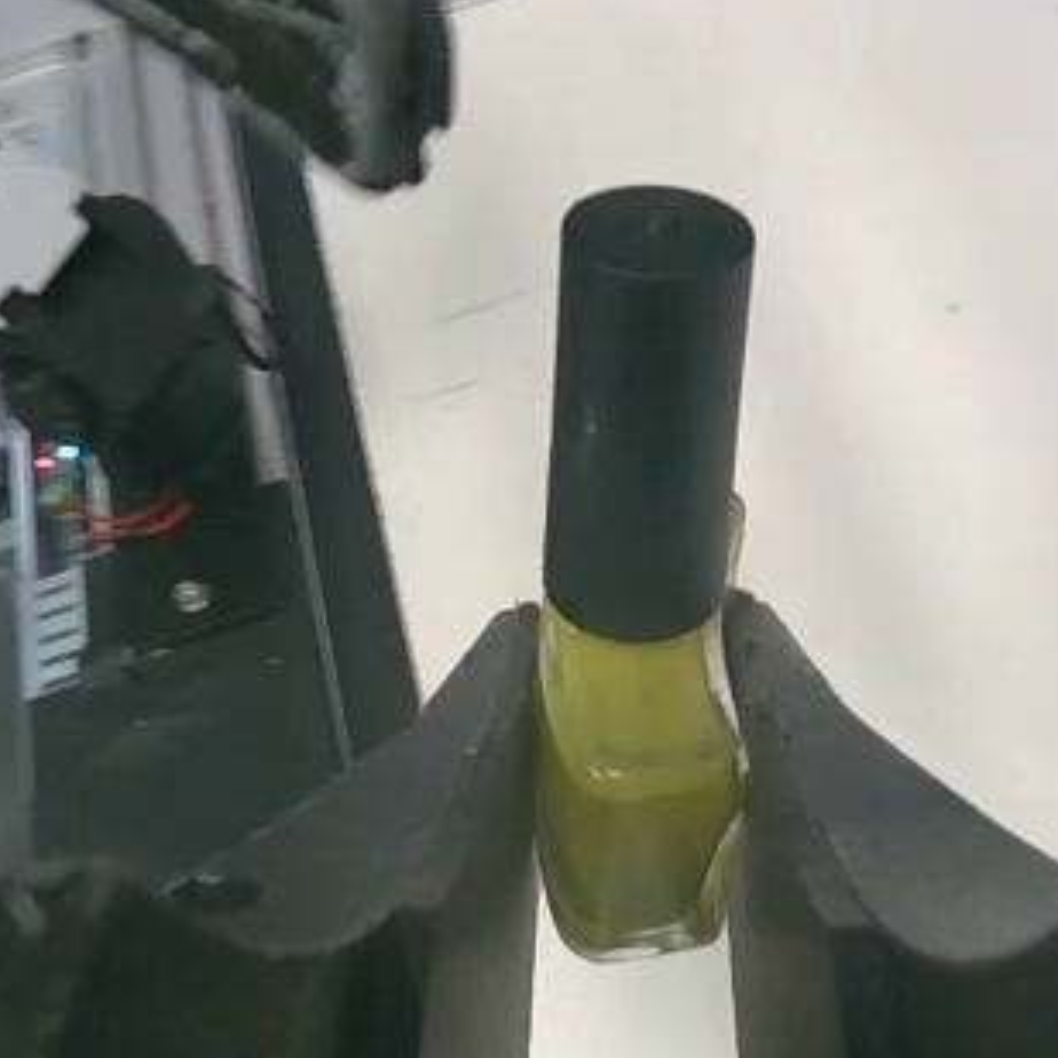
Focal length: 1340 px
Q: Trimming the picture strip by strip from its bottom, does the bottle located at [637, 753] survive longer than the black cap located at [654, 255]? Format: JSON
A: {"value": "no"}
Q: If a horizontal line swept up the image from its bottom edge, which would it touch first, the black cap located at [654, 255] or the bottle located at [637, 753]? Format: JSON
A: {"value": "the bottle"}
